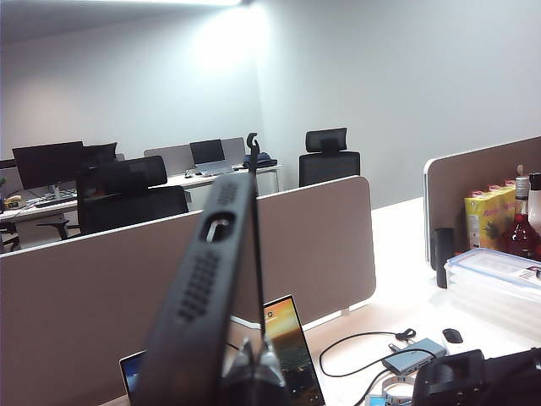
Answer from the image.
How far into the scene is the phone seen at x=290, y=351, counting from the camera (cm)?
67
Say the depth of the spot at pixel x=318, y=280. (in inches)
36
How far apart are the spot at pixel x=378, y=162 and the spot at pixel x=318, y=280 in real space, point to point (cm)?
260
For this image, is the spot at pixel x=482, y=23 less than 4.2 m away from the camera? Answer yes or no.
yes
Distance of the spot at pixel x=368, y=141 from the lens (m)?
3.37
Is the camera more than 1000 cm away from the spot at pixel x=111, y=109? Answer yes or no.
no
